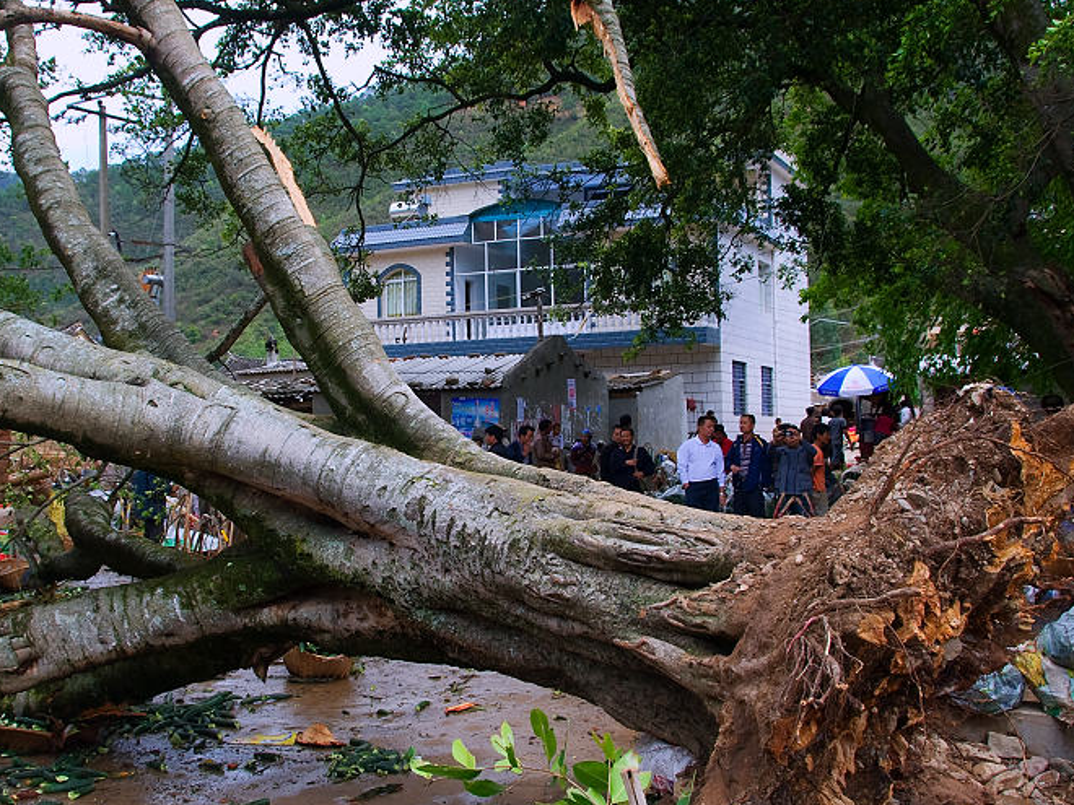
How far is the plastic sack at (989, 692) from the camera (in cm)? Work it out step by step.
Endpoints: (955, 705), (1021, 673)
True size ~ 31.3 cm
Size in the image = sqrt((1021 - 955)**2 + (705 - 673)**2) = 73 px
Focal length ~ 1070 px
Depth = focal length * true size / size in the image = 1070 * 31.3 / 73 = 458.8 cm
